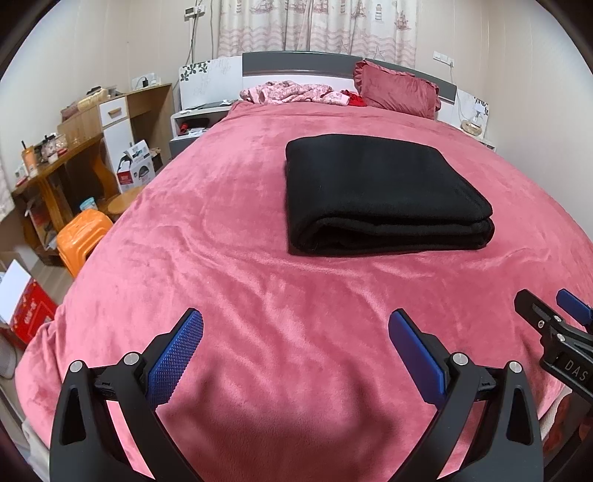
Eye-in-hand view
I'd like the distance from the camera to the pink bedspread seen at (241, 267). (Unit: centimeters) approximately 23.1 cm
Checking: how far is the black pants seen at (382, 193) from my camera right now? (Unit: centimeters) approximately 23.0 cm
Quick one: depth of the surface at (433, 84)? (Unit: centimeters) approximately 129.1 cm
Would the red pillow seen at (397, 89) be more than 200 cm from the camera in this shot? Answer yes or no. no
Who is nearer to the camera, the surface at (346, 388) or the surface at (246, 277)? the surface at (346, 388)
